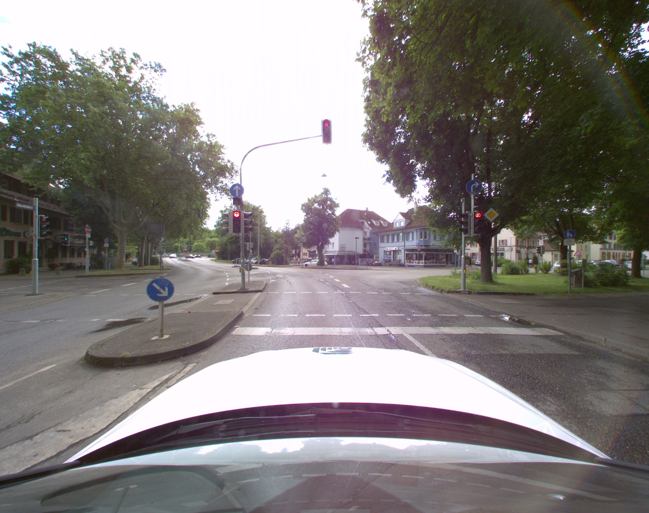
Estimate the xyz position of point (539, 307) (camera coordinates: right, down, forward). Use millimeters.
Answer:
(6606, 1609, 7606)

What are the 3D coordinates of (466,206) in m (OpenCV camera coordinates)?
(7.13, -2.49, 12.56)

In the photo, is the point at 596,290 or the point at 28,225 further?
the point at 28,225

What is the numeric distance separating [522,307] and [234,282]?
14.0 meters

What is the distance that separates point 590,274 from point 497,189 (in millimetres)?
7292

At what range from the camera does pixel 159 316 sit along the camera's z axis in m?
6.55

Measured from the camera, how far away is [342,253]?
5757 cm

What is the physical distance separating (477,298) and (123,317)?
37.0 feet

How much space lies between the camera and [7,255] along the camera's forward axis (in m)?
21.0

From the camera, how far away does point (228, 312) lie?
20.0 ft

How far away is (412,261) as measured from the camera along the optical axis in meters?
45.3

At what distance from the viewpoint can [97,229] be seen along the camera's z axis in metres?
27.2

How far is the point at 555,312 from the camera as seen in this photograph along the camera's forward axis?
21.9ft

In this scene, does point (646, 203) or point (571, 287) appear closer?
point (571, 287)

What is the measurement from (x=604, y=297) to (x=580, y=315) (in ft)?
21.2

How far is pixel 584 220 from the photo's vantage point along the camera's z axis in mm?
23433

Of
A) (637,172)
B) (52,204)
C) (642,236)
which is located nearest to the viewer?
(637,172)

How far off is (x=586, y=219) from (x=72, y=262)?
6022 centimetres

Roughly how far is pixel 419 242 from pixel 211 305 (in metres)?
41.2

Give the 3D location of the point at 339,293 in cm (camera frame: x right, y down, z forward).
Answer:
(42, 155, 979)

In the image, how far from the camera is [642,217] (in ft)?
55.1

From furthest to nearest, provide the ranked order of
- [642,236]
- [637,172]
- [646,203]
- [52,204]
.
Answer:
[52,204] > [642,236] > [646,203] > [637,172]

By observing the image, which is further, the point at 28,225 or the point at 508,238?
the point at 508,238
